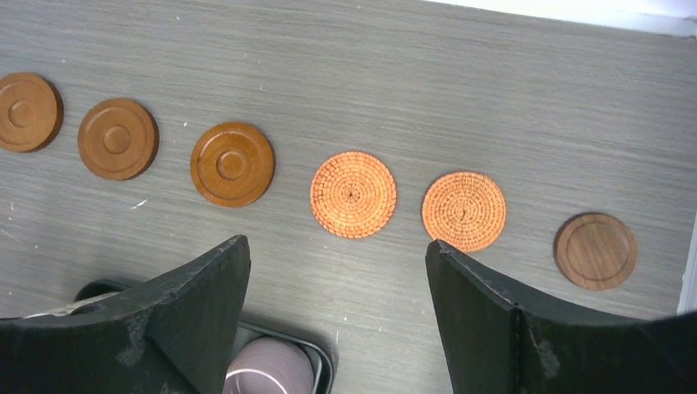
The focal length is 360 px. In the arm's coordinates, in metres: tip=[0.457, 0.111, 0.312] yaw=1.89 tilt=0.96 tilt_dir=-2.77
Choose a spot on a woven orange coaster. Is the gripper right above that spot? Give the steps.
Woven orange coaster: pixel (352, 188)
Going straight down, the gripper lands at: (359, 236)
Error right in the image ~ -0.009 m
Error up in the image ~ 0.059 m
Image right, in the arm's axes = (cos(yaw), sin(yaw)) = (cos(1.89), sin(1.89)) = (-0.314, 0.949)
Image up, in the arm's axes = (-sin(yaw), cos(yaw)) = (-0.949, -0.314)
Move = error right * image right + error up * image up = -0.009 * (-0.314, 0.949) + 0.059 * (-0.949, -0.314) = (-0.053, -0.027) m
Goal = tip + move = (0.457, 0.111) + (-0.053, -0.027) = (0.404, 0.084) m
Distance to move = sqrt((-0.053)**2 + (-0.027)**2) = 0.059 m
Lined up (within 0.02 m)? 0.059 >= 0.02, so no
